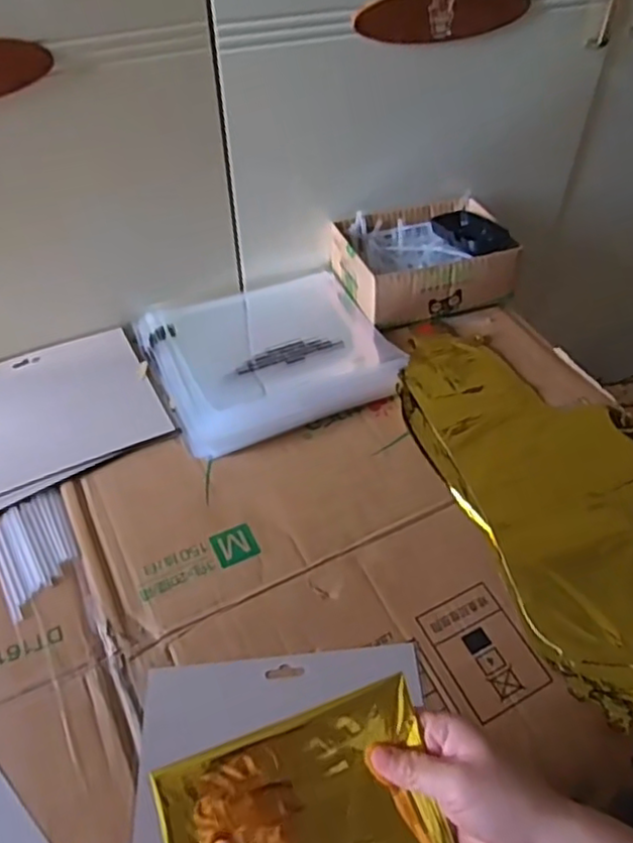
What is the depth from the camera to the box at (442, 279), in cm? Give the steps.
Edges: (340, 282), (517, 242)
Physical size across the view ≈ 20.9 cm
Size in pixels = √((517 − 340)² + (282 − 242)²) = 181 px
Focal length ≈ 670 px
Distance = focal length × physical size / size in pixels = 670 × 20.9 / 181 = 77.4 cm
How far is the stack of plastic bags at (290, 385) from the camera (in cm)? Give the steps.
Edges: (181, 432), (404, 351)
Physical size across the view ≈ 24.6 cm
Size in pixels = √((404 − 181)² + (432 − 351)²) = 237 px
Distance = focal length × physical size / size in pixels = 670 × 24.6 / 237 = 69.5 cm
